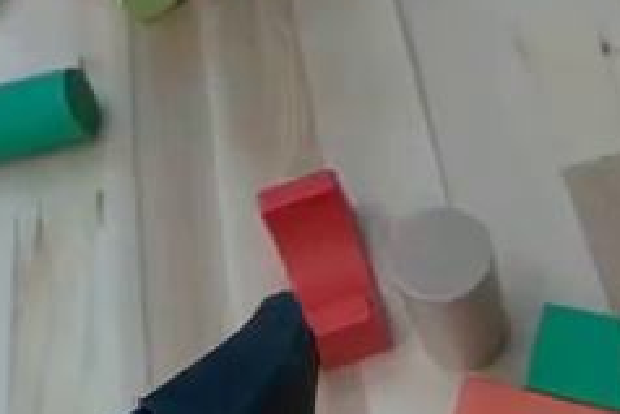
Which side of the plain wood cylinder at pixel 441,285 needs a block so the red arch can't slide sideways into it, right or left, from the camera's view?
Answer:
Left
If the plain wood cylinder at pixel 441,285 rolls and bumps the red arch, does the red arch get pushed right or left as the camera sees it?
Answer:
Left
